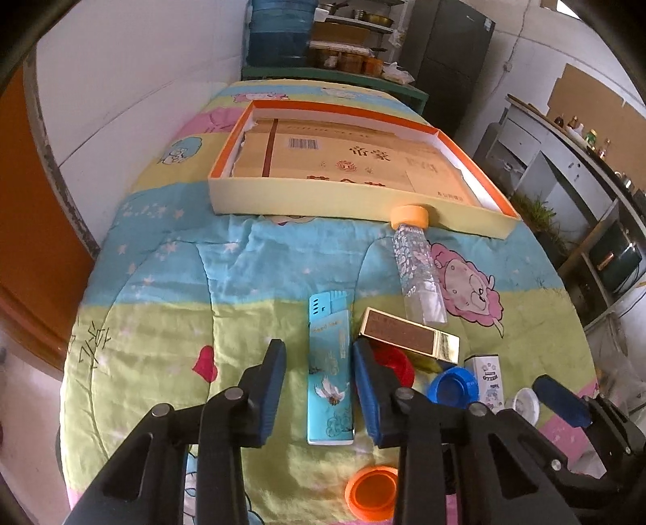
> depth from camera for pixel (114, 321)
Report lengths in inches.
From where the picture was taken, pixel (114, 321) is about 4.5in away.
> How far is pixel (251, 426) from where the picture was taken in inches?
Measured from the camera, pixel (251, 426) is 2.4in away.
> What's the camera's distance to pixel (483, 232) in inches?
The camera sees pixel (483, 232) at a depth of 8.3in.
> Is the camera closer to pixel (173, 405) than to pixel (398, 416)? (yes/no)
No.
> Depth of pixel (527, 328) from the viewer in inches?
Along the camera's viewing axis, pixel (527, 328) is 6.2in out.
